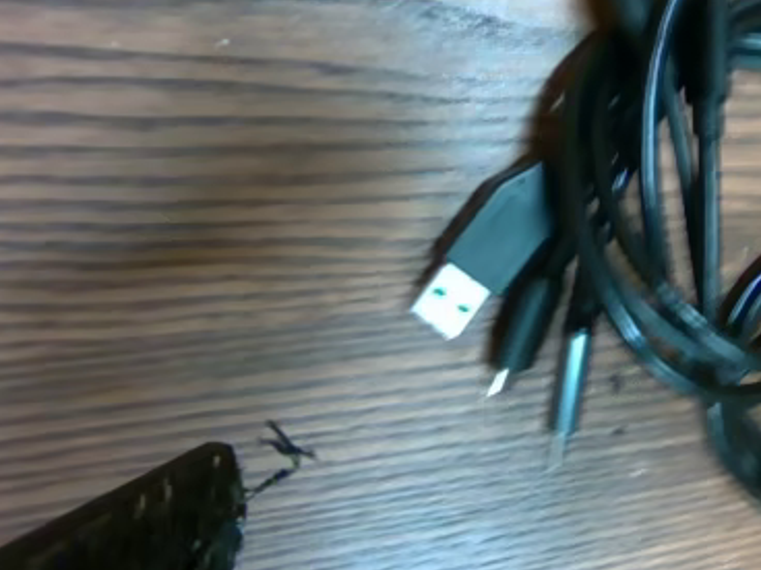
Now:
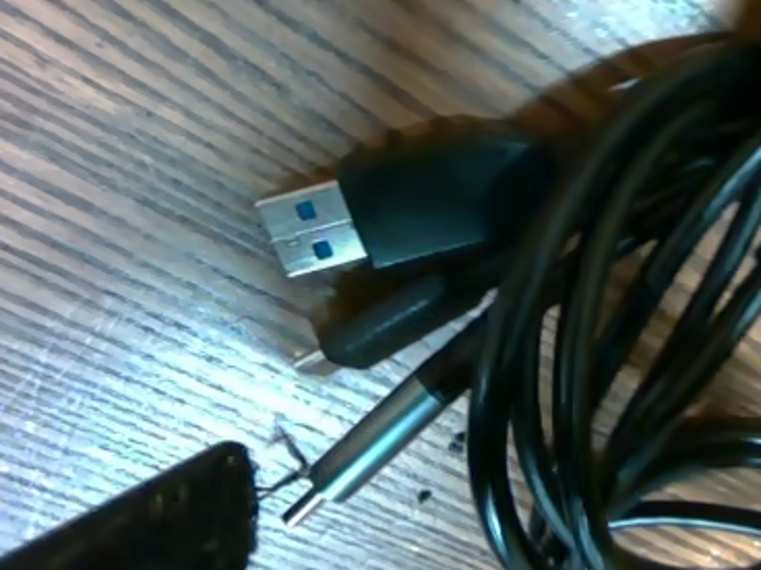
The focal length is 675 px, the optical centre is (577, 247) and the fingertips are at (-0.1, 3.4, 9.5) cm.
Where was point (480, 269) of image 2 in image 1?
[556, 254]
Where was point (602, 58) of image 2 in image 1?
[535, 97]
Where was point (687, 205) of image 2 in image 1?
[638, 142]
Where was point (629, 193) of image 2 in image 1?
[603, 158]
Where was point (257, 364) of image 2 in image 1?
[466, 414]
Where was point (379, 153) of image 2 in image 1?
[452, 234]
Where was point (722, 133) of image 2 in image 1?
[629, 89]
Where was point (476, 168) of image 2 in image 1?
[514, 200]
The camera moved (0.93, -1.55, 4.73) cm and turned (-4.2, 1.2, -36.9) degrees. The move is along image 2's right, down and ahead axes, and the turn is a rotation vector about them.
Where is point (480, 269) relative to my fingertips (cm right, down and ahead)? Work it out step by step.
In image 1: (556, 254)
Lens distortion: small
With the camera's turn undone = (556, 254) rotated by (4.2, -1.2, 36.9) degrees = (558, 189)
Shift in y = 189 - 269 = -80 px
Pixels from centre = 189 - 247 = -58 px
Depth = (focal length * move down - pixels from centre * move ahead) / shift = (675 * (-1.55) - (-58) * 4.73) / (-80) = (-1046.25 - (-274.34)) / (-80) = -771.91 / (-80) = 9.6 cm
Right of the camera = (x - centre x) * depth / focal length = (480 - 577) * 9.6 / 675 = -1.4 cm
Down from the camera = (y - centre y) * depth / focal length = (269 - 247) * 9.6 / 675 = 0.3 cm
From the fingertips = (right, down, depth) - fingertips = (-1.4, 0.3, 9.6) - (-0.1, 3.4, 9.5) = (-1.3, -3.1, 0.1) cm
If I closed now, would that point be between the fingertips? no
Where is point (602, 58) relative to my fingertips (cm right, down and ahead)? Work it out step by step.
In image 1: (535, 97)
Lens distortion: small
With the camera's turn undone = (535, 97) rotated by (4.2, -1.2, 36.9) degrees = (637, 48)
Shift in x = 637 - 602 = 35 px
Pixels from centre = 637 - 577 = 60 px
Depth = (focal length * move right - pixels from centre * move ahead) / shift = (675 * 0.93 - 60 * 4.73) / 35 = (627.75 - 283.8) / 35 = 343.95 / 35 = 9.8 cm
Right of the camera = (x - centre x) * depth / focal length = (602 - 577) * 9.8 / 675 = 0.4 cm
Down from the camera = (y - centre y) * depth / focal length = (58 - 247) * 9.8 / 675 = -2.7 cm
From the fingertips = (right, down, depth) - fingertips = (0.4, -2.7, 9.8) - (-0.1, 3.4, 9.5) = (0.5, -6.1, 0.3) cm
If I closed now, would that point be between the fingertips? no
